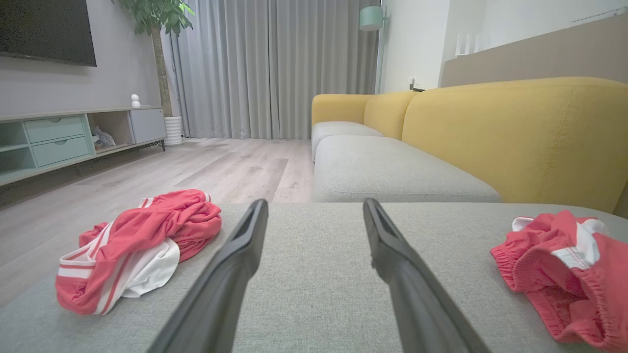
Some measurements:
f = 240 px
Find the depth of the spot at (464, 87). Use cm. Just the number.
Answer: 110.6
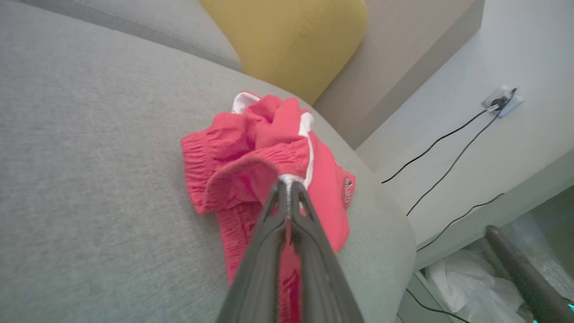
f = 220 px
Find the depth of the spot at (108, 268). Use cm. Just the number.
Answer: 10.5
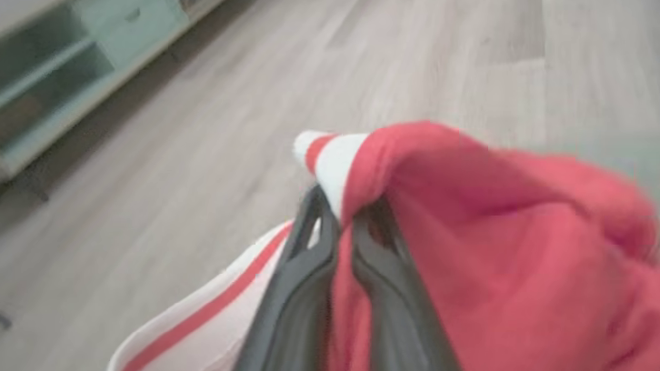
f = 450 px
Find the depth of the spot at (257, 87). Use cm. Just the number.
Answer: 154.1
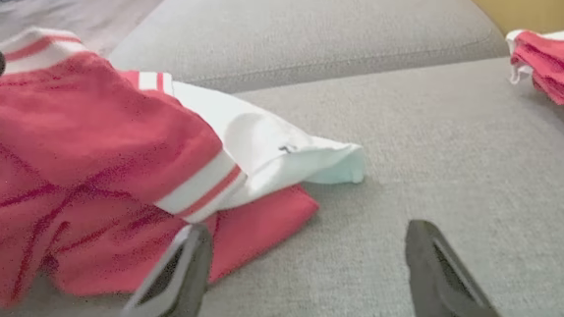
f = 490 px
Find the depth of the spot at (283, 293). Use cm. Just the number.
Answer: 19.9
